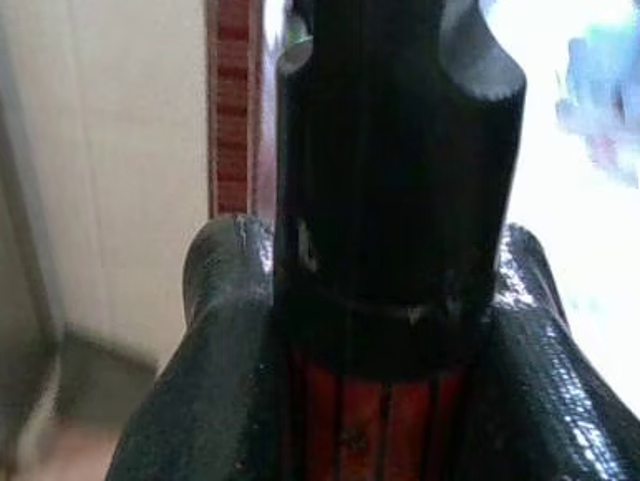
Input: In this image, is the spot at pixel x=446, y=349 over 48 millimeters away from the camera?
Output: yes
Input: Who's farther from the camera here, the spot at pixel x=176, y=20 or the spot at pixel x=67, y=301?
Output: the spot at pixel x=67, y=301
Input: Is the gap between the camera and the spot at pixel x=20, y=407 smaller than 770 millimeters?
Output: no
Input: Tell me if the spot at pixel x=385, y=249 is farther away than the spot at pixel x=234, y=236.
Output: no
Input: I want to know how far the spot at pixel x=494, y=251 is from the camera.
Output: approximately 65 millimeters
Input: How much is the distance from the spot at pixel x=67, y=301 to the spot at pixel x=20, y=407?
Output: approximately 191 millimeters
